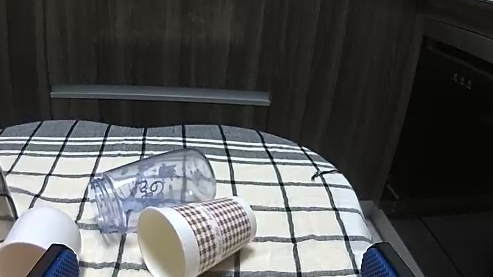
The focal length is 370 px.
1. Work out how long the checked paper cup is. Roughly is fine.
105 millimetres
2. What's the actual width across the checked paper cup? Roughly is fine.
60 millimetres
3. How far does the checked paper cup lie from the point of view of this shot? Roughly is fine.
284 millimetres
